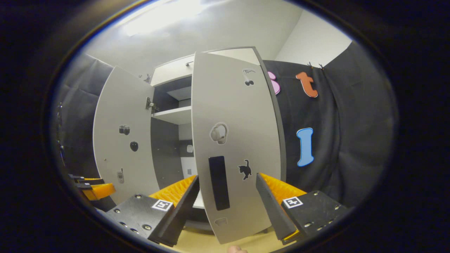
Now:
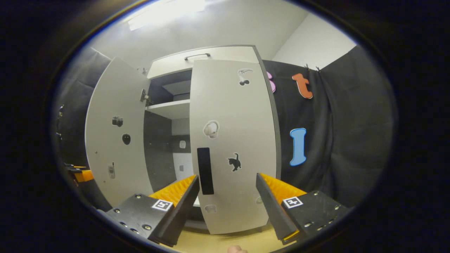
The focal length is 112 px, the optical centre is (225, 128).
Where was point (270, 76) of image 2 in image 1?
[273, 77]
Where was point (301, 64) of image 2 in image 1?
[304, 63]
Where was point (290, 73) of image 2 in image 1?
[294, 73]
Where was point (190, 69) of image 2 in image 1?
[192, 75]
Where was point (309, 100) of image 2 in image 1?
[314, 99]
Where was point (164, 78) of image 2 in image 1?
[168, 84]
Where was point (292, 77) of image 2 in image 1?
[296, 76]
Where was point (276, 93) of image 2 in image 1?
[281, 94]
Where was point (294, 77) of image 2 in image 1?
[297, 76]
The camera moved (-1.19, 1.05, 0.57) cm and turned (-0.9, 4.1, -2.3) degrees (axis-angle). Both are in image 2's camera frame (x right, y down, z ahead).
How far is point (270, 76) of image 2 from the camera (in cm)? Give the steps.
Same point in image 1: (273, 77)
Lens distortion: too large to triangulate
Depth ≈ 75.3 cm
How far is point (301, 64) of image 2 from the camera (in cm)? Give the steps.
Same point in image 1: (304, 63)
Lens distortion: too large to triangulate
Depth ≈ 110.5 cm
